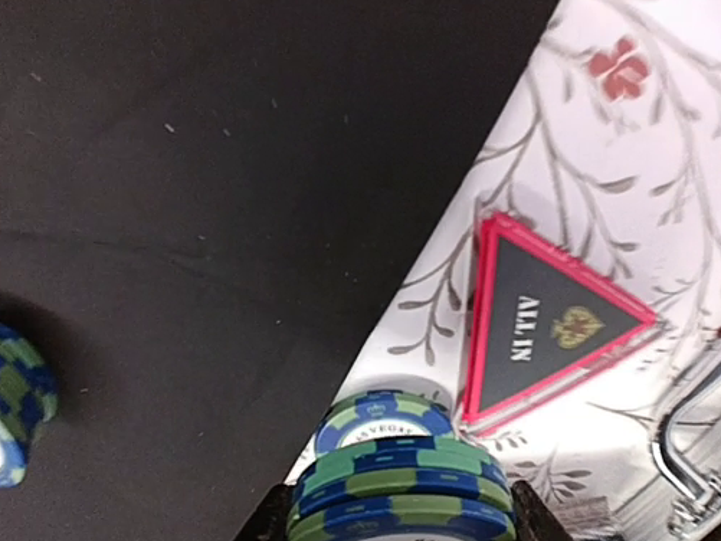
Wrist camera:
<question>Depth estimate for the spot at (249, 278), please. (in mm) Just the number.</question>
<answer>112</answer>
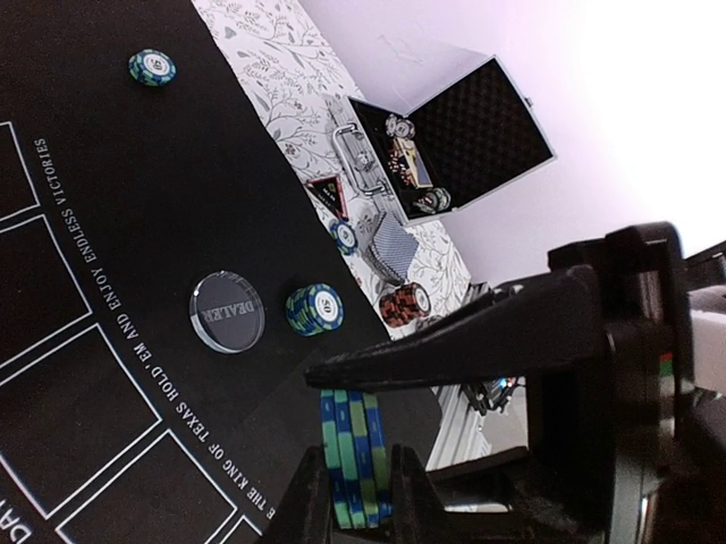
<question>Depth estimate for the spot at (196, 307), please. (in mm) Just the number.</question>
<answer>246</answer>
